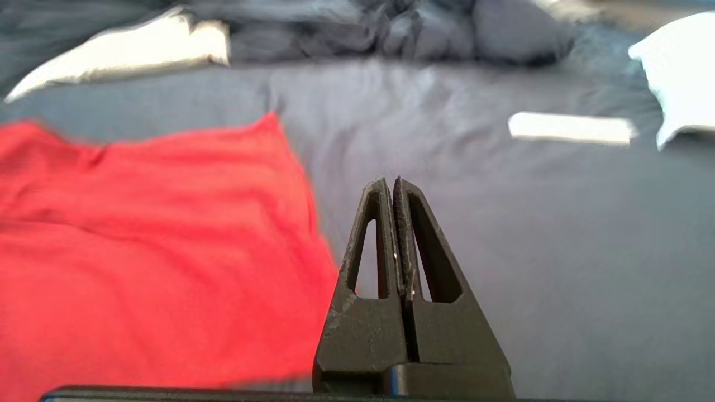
How far is the spot at column 285, row 288 from me, looking through this camera?
33.3 cm
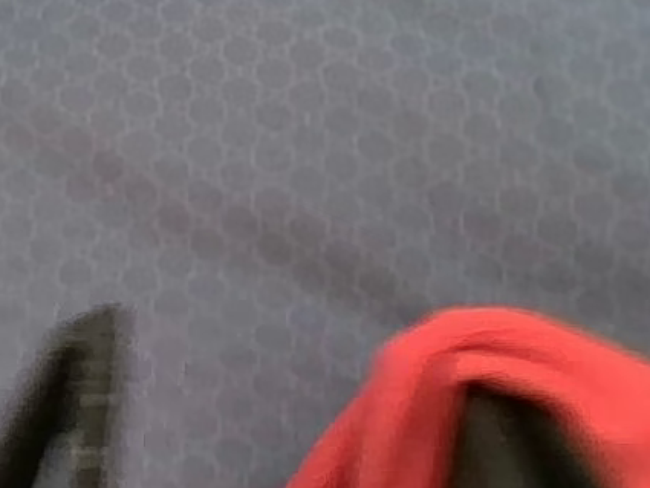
How far is the spot at column 58, row 247 from me, looking through this camera?
19.4 cm
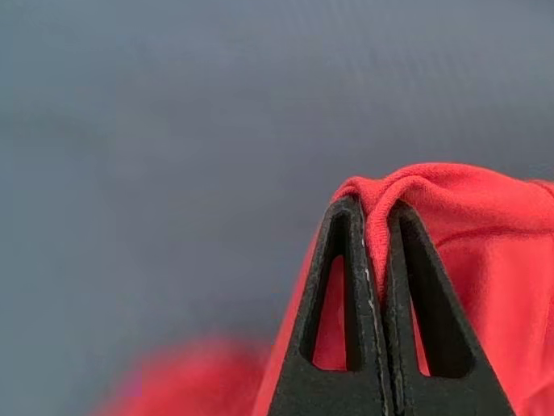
How far is the spot at column 20, row 136 from me, looking through this camera?
25.6 cm
